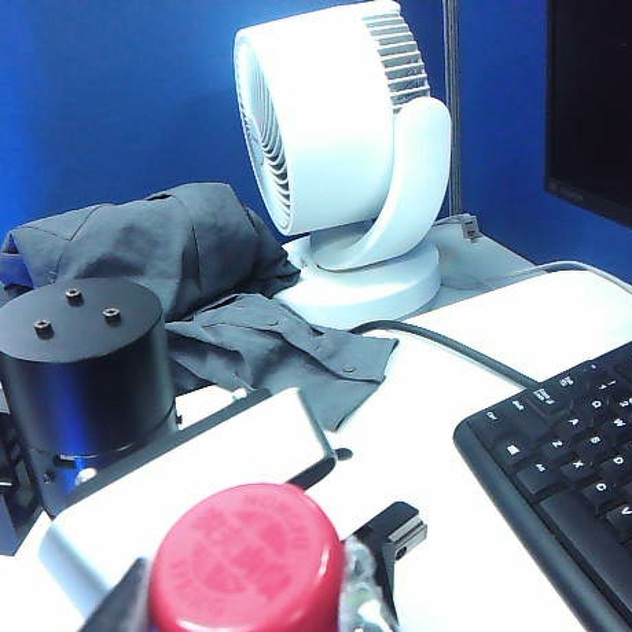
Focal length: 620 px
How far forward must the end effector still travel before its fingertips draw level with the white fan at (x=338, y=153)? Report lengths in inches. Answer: 17.5 inches.
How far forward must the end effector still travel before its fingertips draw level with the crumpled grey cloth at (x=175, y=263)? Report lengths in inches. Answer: 15.9 inches.
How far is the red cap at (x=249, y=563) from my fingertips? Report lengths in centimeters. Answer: 0.6 centimeters.
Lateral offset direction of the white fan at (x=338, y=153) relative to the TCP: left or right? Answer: Right.
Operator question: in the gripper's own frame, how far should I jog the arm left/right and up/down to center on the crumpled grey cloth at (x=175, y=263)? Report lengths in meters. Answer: Left: 0.107 meters; down: 0.142 meters.
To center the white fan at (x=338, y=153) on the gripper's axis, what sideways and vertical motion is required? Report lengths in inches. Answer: Right: 1.1 inches; down: 2.5 inches.
